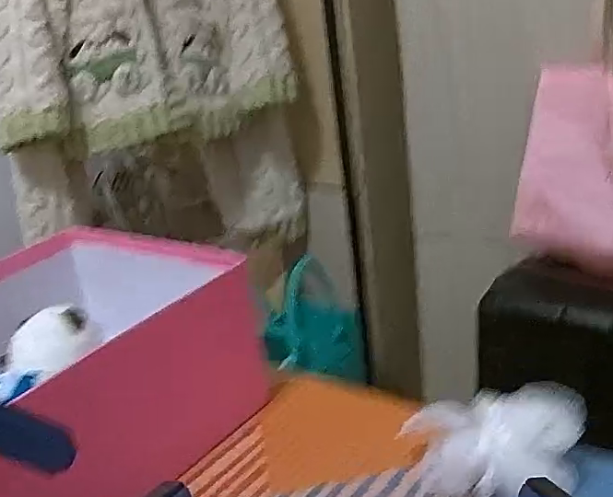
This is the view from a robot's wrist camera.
Operator: distance from camera to the box at <143, 382>?
Robot: 371 millimetres.
Operator: Determine whether the knit cardigan at <133, 4> or the pouf at <501, 437> is closer to the camera.
Robot: The pouf.
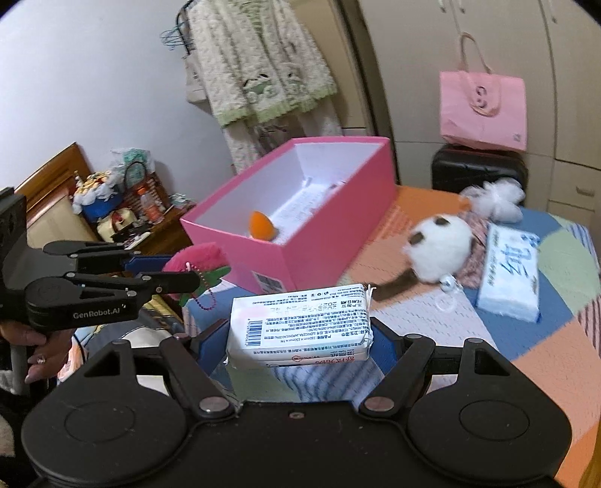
Operator: distance from camera to the box at <323, 237>?
Robot: 306 millimetres.
Operator: Determine whether the surface at <291, 29> or the white tissue pack at <301, 323> is closer to the camera.
Robot: The white tissue pack at <301, 323>.
